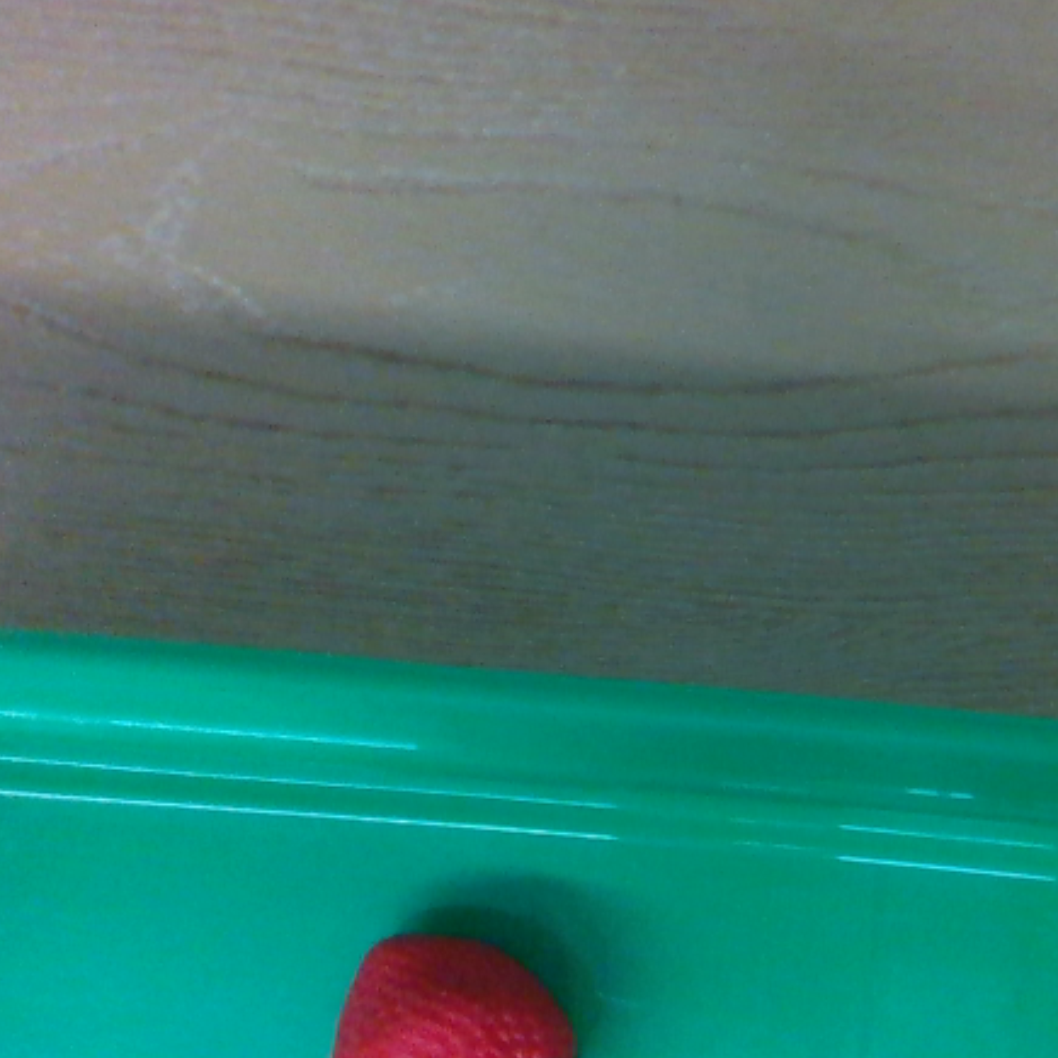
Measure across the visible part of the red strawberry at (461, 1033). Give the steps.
Physical size ~ 4.3 cm
Edges: (338, 1033), (571, 1033)
Size in the image = 571 - 338 = 233 px
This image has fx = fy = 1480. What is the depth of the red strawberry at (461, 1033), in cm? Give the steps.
Depth = focal length * physical size / size in the image = 1480 * 4.3 / 233 = 27.3 cm
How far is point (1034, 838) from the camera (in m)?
0.309
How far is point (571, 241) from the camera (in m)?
0.320
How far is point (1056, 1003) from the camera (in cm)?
30.9
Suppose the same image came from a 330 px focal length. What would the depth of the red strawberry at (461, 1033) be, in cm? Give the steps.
Depth = focal length * physical size / size in the image = 330 * 4.3 / 233 = 6.1 cm
